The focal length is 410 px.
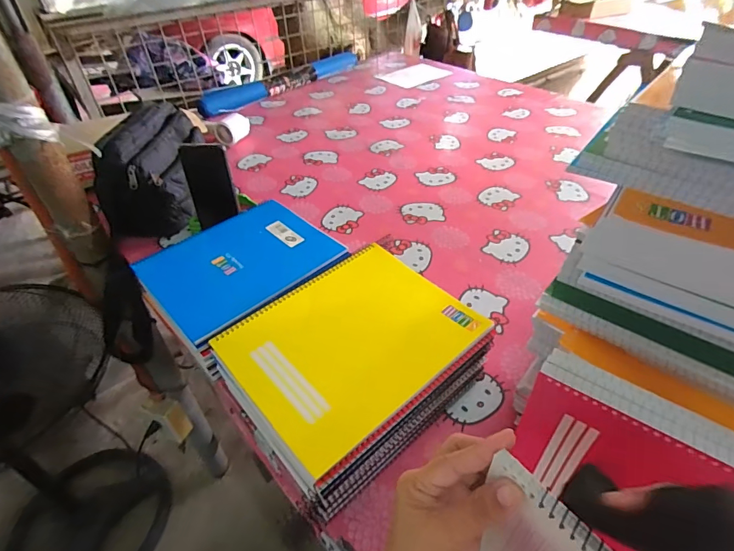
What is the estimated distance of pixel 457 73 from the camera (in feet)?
4.473

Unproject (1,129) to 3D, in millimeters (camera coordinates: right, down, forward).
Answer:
(-473, -190, 536)

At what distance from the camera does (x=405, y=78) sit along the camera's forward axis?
1.342 m

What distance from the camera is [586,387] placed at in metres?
0.294

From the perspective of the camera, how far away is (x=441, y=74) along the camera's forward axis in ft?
4.452

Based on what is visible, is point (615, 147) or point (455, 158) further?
point (455, 158)

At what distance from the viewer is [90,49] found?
106.3 centimetres

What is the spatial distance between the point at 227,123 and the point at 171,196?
0.376 m

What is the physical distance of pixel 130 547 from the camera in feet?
3.691

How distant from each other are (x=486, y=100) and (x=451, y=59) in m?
0.600

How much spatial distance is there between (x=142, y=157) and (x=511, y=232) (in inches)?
24.93

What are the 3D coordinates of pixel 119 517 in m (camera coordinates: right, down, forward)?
(-0.684, 0.671, 1.146)

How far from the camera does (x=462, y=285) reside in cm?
63.8

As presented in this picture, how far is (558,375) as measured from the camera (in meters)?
0.303

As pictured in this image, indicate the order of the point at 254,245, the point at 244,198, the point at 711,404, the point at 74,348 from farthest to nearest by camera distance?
the point at 74,348, the point at 244,198, the point at 254,245, the point at 711,404

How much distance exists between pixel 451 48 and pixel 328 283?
5.011 feet

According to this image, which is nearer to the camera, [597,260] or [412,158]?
[597,260]

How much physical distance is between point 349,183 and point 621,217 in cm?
65.3

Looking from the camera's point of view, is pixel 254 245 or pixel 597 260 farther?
pixel 254 245

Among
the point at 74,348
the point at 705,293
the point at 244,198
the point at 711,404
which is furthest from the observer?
the point at 74,348

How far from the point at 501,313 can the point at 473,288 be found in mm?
60

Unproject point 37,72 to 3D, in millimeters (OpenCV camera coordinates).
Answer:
(-758, -467, 950)

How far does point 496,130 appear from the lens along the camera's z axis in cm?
103.9
